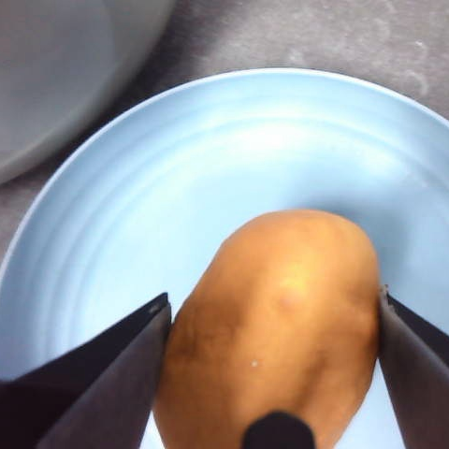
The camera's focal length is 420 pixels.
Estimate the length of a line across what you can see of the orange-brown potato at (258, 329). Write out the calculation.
Physical size ~ 5.7 cm
Edge pixels: (171, 329), (377, 329)
Size in the image = 377 - 171 = 206 px
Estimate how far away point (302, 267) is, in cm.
10.5
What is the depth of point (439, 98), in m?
0.177
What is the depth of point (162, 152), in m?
0.171
